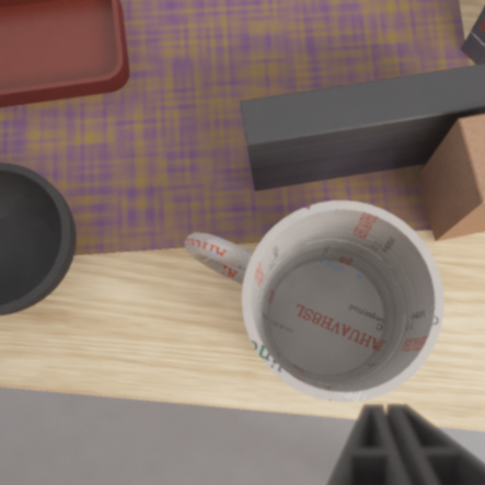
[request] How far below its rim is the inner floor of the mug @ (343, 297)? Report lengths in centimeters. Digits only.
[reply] 8.9
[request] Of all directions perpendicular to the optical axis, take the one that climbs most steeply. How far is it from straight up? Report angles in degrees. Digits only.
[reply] 76
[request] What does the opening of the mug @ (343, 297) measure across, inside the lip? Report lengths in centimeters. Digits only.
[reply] 7.6
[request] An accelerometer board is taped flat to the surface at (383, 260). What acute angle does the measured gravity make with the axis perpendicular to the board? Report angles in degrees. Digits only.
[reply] 87
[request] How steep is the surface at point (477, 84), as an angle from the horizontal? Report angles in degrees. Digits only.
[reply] 0
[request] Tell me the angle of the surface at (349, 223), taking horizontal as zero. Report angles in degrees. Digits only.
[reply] 89
